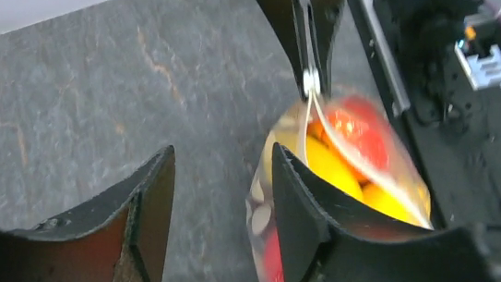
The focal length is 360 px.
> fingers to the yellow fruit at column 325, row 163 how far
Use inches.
The yellow fruit at column 325, row 163 is located 5.6 inches from the end effector's fingertips.
